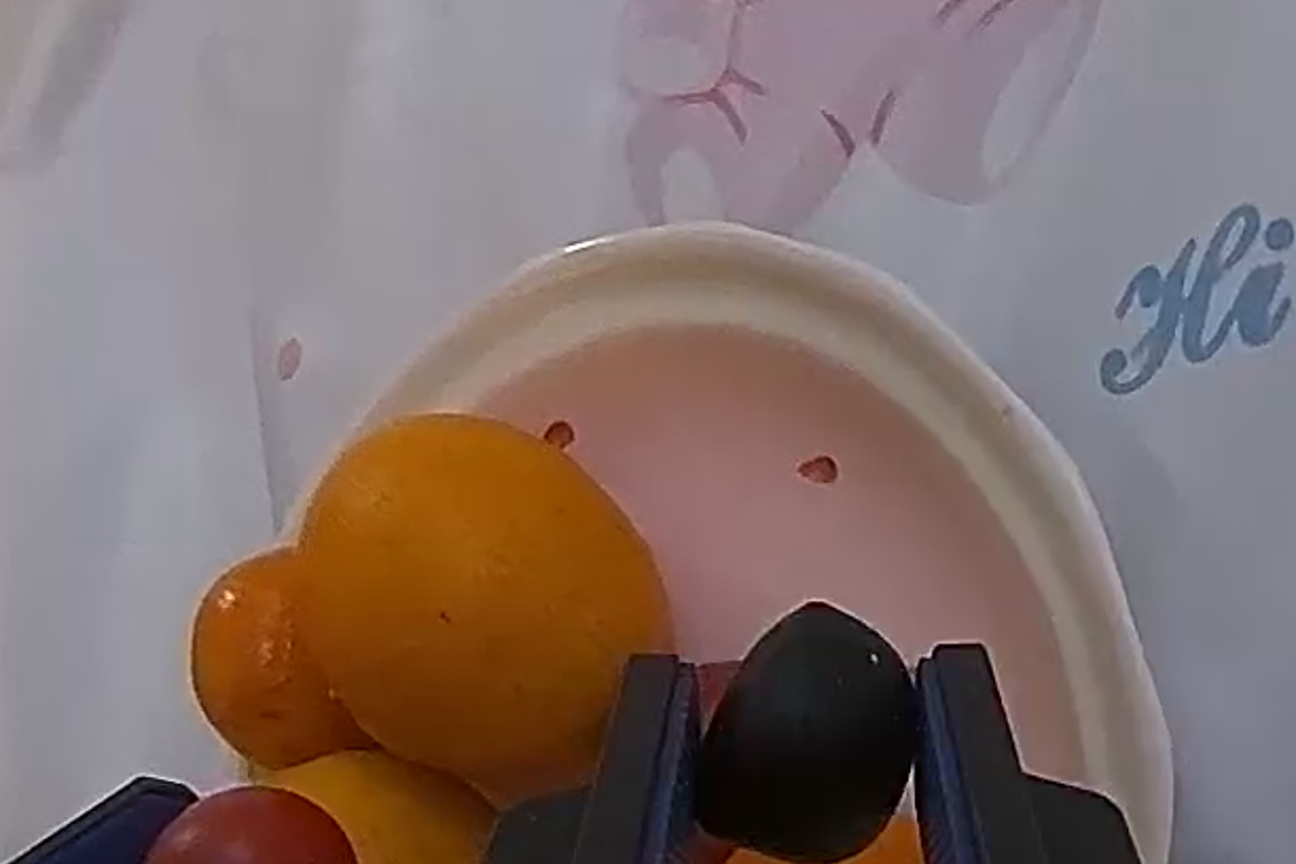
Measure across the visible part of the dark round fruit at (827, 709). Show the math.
Real size: about 2.4 cm
Endpoints: (763, 851), (867, 624)
Apparent size = sqrt((867 - 763)^2 + (851 - 624)^2) = 250 px
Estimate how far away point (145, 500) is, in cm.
30.7
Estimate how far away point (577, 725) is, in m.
0.192
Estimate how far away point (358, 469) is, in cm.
19.7
